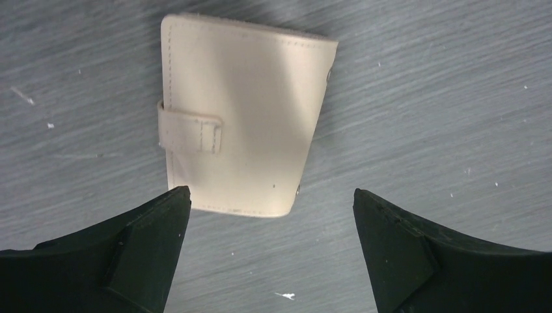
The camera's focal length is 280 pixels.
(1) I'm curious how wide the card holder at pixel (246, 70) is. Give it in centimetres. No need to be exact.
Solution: 8 cm
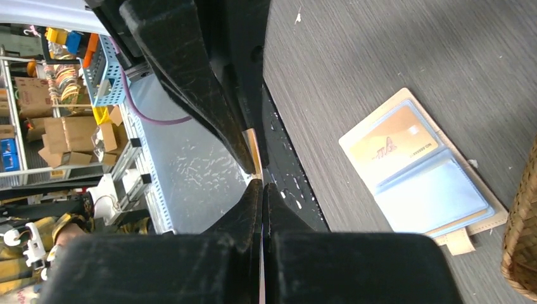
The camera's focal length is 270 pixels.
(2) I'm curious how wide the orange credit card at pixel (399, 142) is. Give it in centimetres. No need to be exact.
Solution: 6 cm
